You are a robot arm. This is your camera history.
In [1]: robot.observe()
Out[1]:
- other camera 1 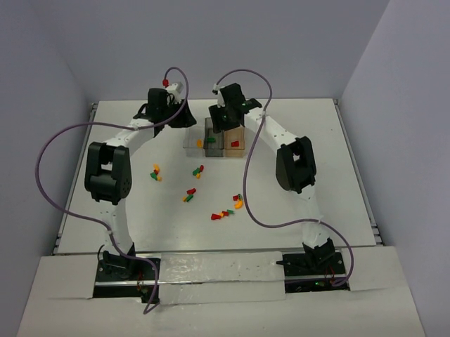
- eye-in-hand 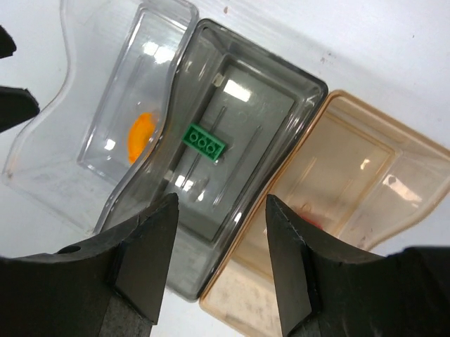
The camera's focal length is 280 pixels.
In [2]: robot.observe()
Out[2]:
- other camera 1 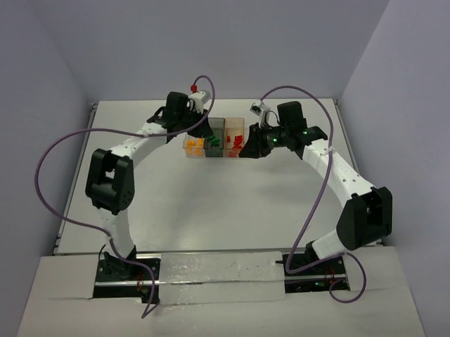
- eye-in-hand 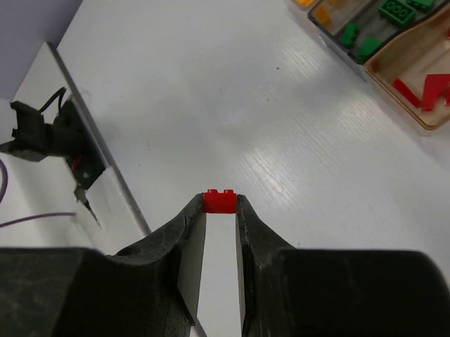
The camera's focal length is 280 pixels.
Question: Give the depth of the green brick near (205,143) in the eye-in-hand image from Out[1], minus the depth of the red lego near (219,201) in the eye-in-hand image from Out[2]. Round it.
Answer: 8cm

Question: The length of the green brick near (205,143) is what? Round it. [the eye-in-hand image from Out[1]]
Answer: approximately 3cm

